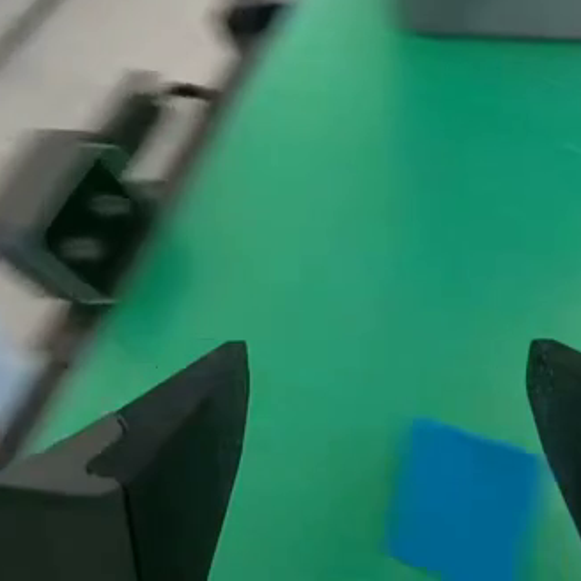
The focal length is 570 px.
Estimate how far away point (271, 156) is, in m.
0.24
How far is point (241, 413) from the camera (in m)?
0.10
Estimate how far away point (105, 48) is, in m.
1.72
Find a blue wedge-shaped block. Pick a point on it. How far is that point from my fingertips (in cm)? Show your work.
Where the fingertips would meet: at (385, 363), depth: about 10.9 cm
Blue wedge-shaped block: at (463, 500), depth: about 15.3 cm
Ahead = object depth - fingertip depth = 15.3 - 10.9 = 4.4 cm
Right of the fingertips: about 2.5 cm
Down from the fingertips: about 4.5 cm
Straight-line distance = sqrt(ahead^2 + right^2 + down^2) = sqrt(4.4^2 + 2.5^2 + 4.5^2) = 6.8 cm
